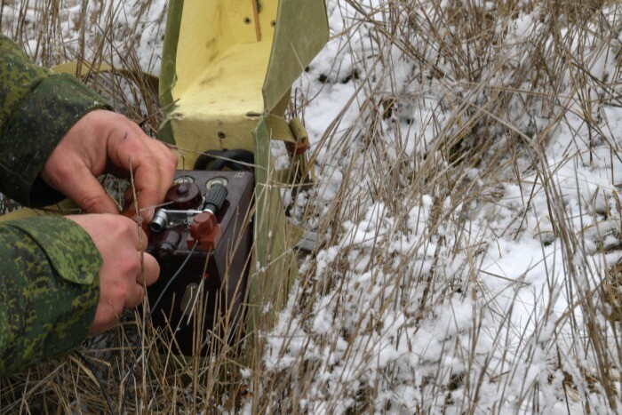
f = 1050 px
Let me know the depth of the detonation device. I need it in centimeters. Tell me briefly. -> Somewhere near 105.4 cm.
Estimate how far from the lens the spot at pixel 84,310 is. I need it in centimeters. Tell me briefly. -> 97.6 cm from the camera.
What is the true 3D distance from the detonation device at 202,258 to the spot at pixel 202,272 in centimeters? Tell me briefly. -> Straight line: 1.8 cm.
depth of the spot at pixel 42,278
I need it in centimeters. Tell me briefly. -> Roughly 94.9 cm from the viewpoint.
